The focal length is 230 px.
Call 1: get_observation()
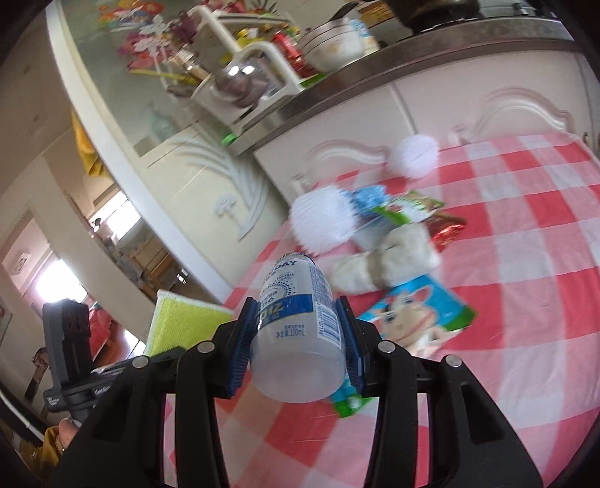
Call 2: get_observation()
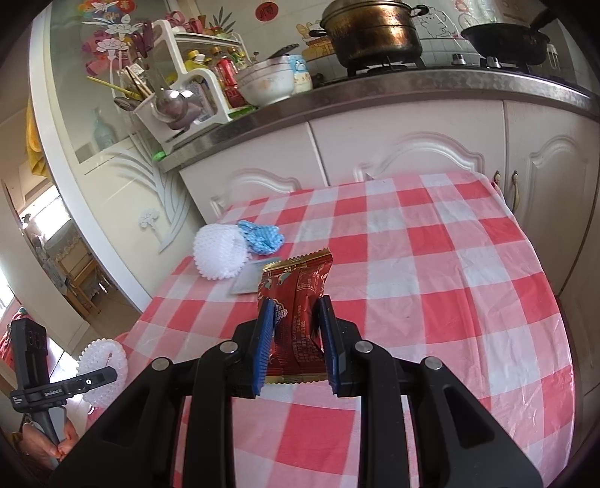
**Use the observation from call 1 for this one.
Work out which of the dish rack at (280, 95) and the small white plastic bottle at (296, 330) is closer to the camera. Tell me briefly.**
The small white plastic bottle is nearer.

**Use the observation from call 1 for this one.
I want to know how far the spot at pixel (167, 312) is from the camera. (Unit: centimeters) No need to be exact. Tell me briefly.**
19 cm, roughly.

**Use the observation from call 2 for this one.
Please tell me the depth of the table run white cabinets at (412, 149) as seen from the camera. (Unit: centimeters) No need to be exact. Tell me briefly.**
38 cm.

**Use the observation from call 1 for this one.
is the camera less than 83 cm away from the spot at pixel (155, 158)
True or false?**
True.

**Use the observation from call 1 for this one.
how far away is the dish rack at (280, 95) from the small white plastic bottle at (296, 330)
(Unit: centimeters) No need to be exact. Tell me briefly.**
I'd say 48 cm.

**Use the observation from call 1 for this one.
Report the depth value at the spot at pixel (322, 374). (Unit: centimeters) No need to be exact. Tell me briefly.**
Estimated at 8 cm.

